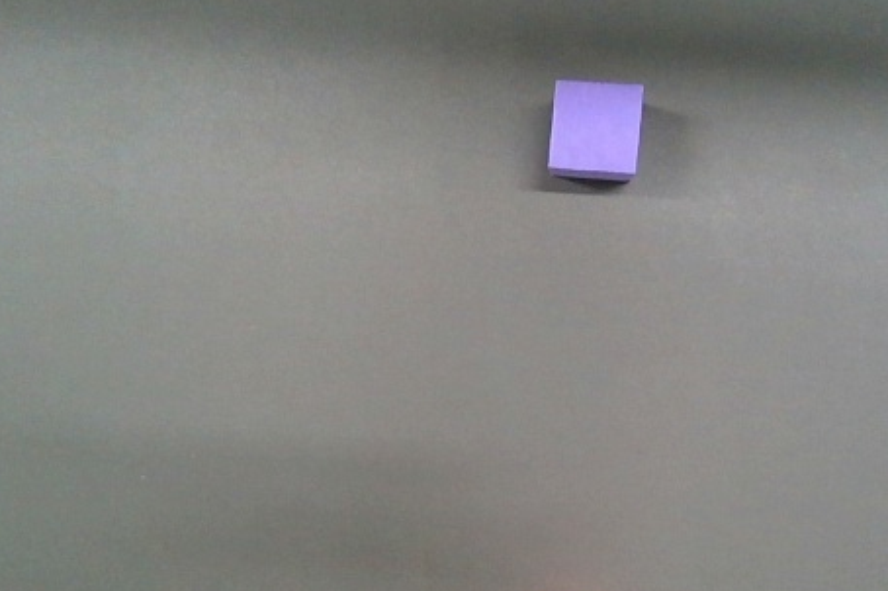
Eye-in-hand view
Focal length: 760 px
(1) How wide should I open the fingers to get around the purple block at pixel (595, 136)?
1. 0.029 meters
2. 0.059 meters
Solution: 2. 0.059 meters
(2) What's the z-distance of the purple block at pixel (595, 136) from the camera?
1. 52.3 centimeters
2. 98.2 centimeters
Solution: 1. 52.3 centimeters
